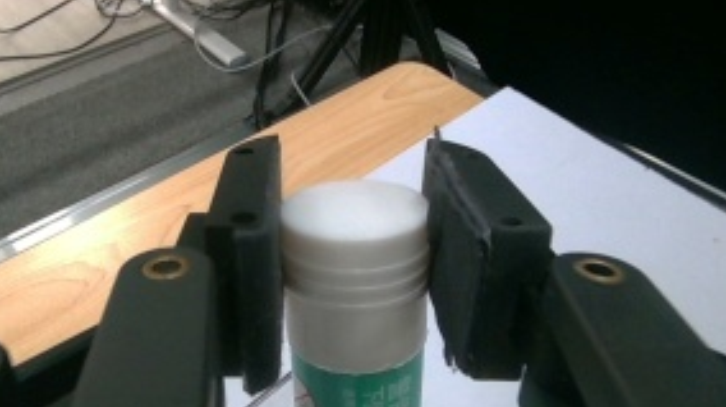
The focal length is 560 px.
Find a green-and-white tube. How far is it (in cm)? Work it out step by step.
Pixel: (364, 359)
Endpoints: (295, 363), (420, 363)
Span in pixels = 420 - 295 = 125 px
Actual span ≈ 2.4 cm
Distance from the camera = focal length * actual span / span in pixels = 560 * 2.4 / 125 = 10.8 cm
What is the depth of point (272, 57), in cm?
159.6
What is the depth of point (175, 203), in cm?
38.2
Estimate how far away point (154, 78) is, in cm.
153.1
